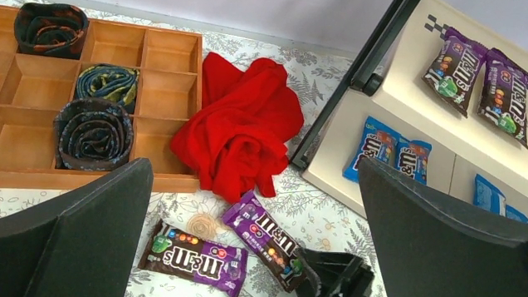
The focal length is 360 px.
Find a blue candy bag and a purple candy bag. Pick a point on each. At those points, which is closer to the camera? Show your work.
Blue candy bag: at (378, 137), depth ≈ 59.0 cm
Purple candy bag: at (246, 218), depth ≈ 47.7 cm
Compare the depths: 47.7 < 59.0
Answer: purple candy bag
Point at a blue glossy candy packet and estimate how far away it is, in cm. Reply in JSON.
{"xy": [489, 199], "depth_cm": 58.1}
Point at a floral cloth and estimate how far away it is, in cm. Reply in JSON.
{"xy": [325, 226], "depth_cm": 52.4}
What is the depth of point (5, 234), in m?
0.07
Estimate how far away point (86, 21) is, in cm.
51.2
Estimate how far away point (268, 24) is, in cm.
70.2
